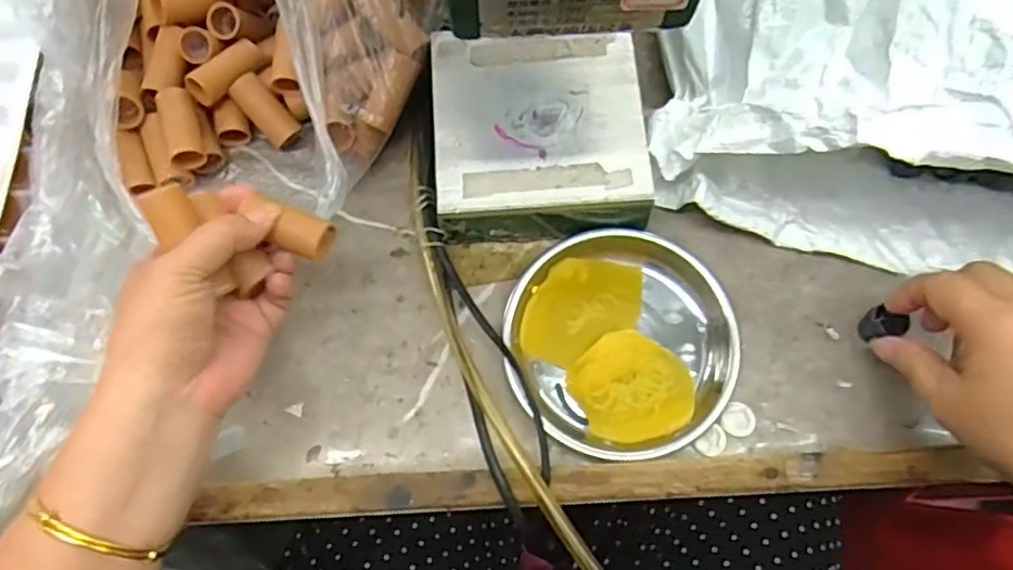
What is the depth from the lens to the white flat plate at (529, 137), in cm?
41.2
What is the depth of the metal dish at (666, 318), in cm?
39.3
